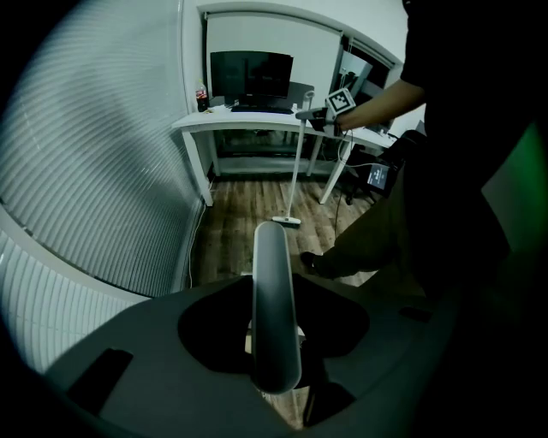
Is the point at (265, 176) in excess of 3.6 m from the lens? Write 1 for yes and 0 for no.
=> 0
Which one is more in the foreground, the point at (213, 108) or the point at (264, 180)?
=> the point at (213, 108)
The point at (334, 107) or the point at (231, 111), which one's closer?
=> the point at (334, 107)
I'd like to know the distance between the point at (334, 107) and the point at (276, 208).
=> approx. 0.95 m
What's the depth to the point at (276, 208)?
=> approx. 1.20 m
